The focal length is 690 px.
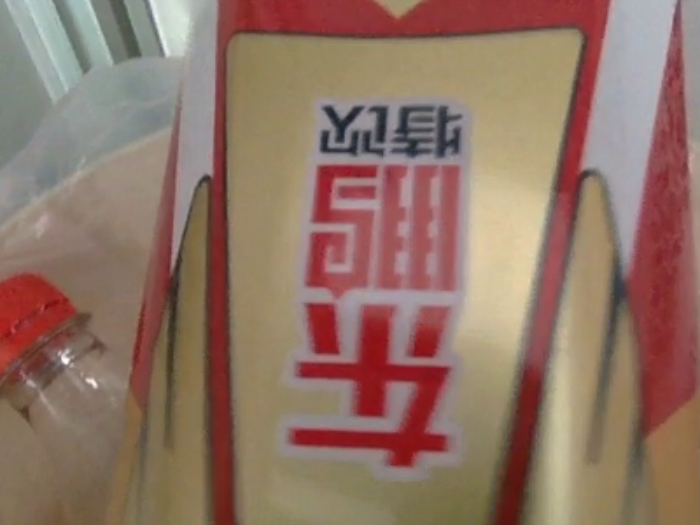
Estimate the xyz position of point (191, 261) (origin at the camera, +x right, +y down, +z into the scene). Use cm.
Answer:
(-1.7, 0.0, 7.5)

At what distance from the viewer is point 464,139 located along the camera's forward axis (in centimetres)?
7.3

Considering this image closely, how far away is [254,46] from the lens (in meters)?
0.08

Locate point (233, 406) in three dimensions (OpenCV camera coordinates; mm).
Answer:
(-12, 15, 69)

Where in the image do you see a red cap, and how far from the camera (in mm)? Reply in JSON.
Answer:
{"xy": [18, 336], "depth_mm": 174}

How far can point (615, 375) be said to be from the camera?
0.219ft

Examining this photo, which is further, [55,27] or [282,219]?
[55,27]

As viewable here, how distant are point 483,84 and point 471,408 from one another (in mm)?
34

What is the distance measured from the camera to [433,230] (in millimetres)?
70

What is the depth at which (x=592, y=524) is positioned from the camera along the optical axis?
0.06 metres

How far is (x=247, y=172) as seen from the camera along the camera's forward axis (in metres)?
0.07

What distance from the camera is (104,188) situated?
0.20 metres

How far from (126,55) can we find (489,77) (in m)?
0.27

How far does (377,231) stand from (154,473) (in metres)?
0.03

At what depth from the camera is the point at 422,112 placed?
2.91 inches

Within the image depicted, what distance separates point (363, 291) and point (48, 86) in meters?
0.28

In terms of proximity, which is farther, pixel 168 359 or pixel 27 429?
pixel 27 429

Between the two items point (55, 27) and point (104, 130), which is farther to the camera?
point (55, 27)
